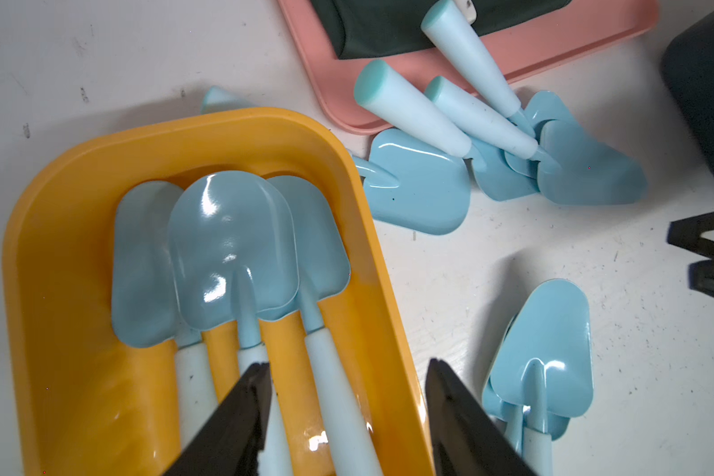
Compared with the fingertips, the pink tray @ (611, 11) sits off to the side by 27.8 centimetres to the right.
Compared with the fingertips, the shovel @ (231, 233) sits off to the side by 6.8 centimetres to the left.
Compared with the fingertips, the yellow oval storage tray @ (93, 387) sits off to the side by 13.0 centimetres to the left.
To line the gripper up with the yellow oval storage tray @ (93, 387) in its own frame, it must move 6.0 centimetres down.
